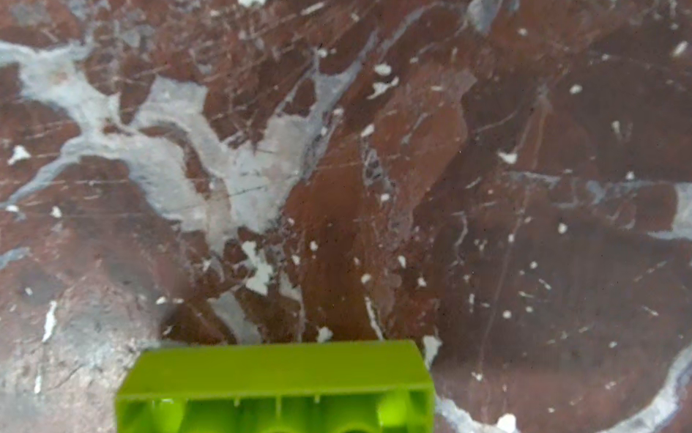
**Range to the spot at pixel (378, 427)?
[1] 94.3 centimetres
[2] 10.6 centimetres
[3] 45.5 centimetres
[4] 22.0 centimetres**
[2] 10.6 centimetres

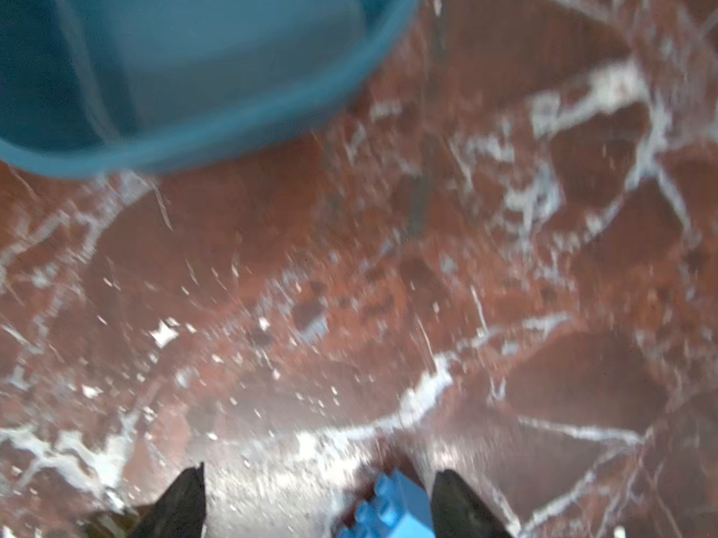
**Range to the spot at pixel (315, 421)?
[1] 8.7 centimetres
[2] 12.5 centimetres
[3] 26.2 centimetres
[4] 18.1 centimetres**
[4] 18.1 centimetres

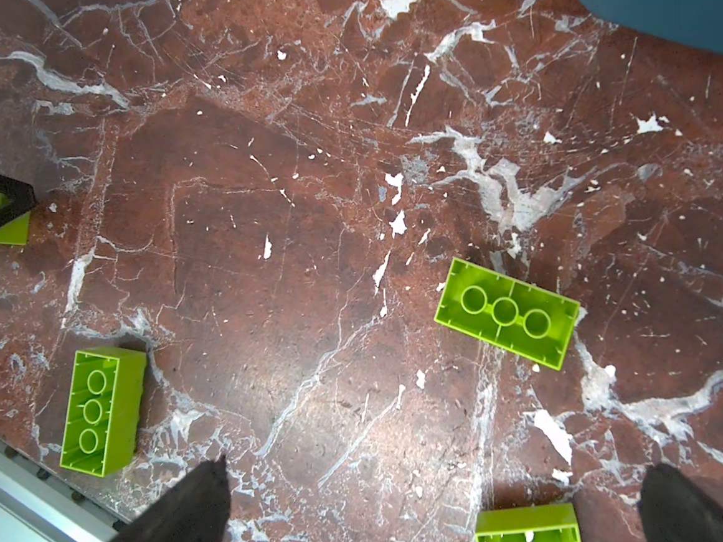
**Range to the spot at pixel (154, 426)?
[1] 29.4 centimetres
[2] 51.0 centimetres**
[1] 29.4 centimetres

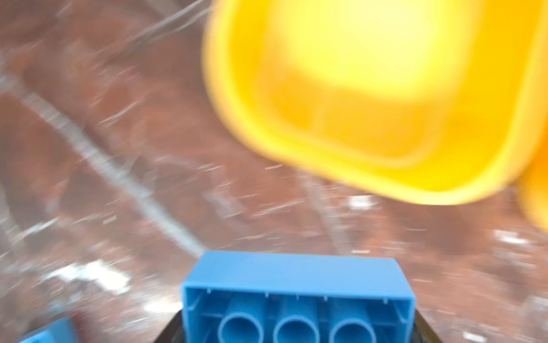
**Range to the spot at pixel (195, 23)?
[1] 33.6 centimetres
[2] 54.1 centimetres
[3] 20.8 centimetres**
[3] 20.8 centimetres

